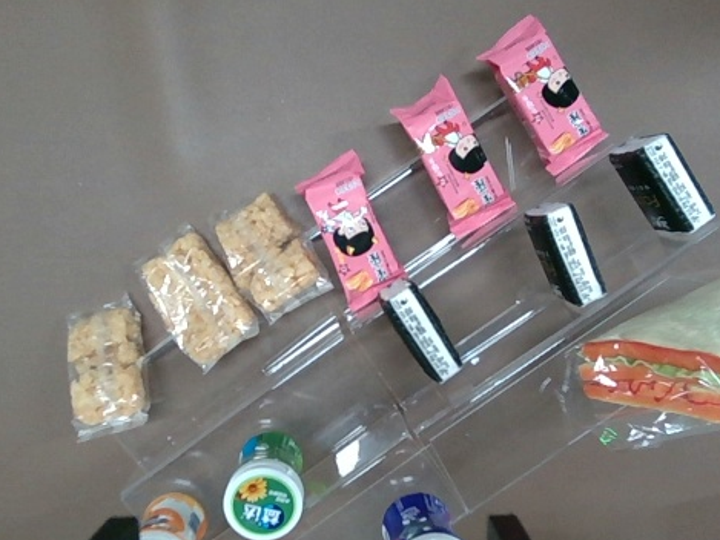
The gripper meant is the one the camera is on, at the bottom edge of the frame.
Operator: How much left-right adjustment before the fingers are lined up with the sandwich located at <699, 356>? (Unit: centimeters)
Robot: About 20.5 cm to the right.
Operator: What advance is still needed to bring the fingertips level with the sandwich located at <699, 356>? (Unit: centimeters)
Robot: Around 18.6 cm forward.
